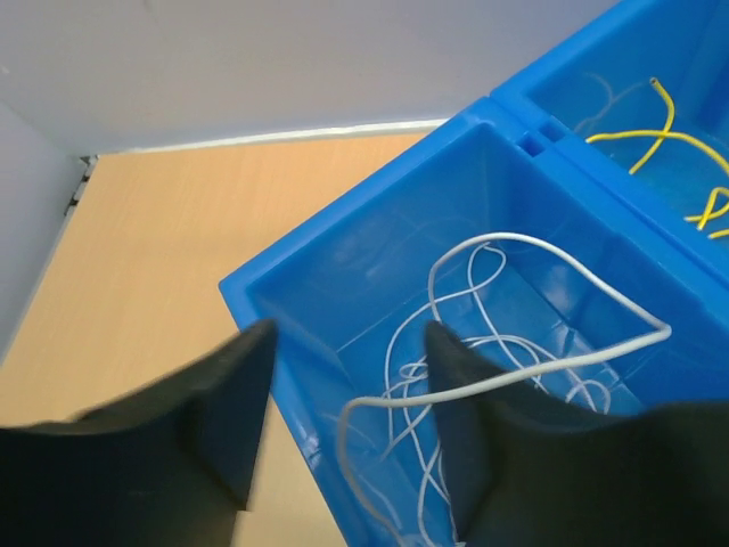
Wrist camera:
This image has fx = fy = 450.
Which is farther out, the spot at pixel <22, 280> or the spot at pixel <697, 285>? the spot at pixel <22, 280>
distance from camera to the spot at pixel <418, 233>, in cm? approx. 23.3 cm
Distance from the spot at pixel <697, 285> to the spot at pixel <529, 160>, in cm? approx. 7.7 cm
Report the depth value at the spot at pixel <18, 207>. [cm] approx. 42.8 cm
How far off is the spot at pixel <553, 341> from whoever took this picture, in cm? approx. 25.5 cm
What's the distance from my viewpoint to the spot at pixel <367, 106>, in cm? approx. 35.3 cm
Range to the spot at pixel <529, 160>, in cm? approx. 18.5 cm
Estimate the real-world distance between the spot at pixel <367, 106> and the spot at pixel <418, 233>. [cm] approx. 16.7 cm
